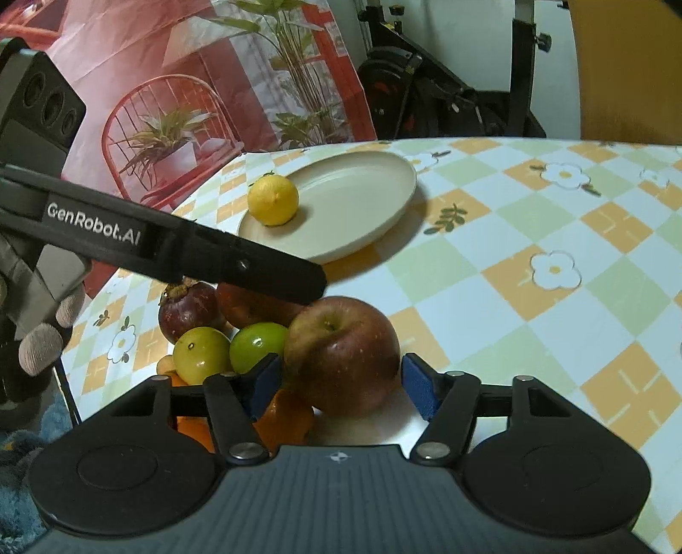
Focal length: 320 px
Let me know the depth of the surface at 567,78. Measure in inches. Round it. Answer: Depth: 27 inches.
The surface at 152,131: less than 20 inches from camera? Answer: no
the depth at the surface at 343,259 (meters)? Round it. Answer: Maybe 0.27 meters.
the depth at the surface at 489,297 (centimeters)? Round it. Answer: The surface at 489,297 sits about 19 centimeters away.
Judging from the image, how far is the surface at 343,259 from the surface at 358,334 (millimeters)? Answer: Straight line: 149 millimeters.
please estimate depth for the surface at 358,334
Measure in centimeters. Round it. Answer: Looks like 13 centimeters.
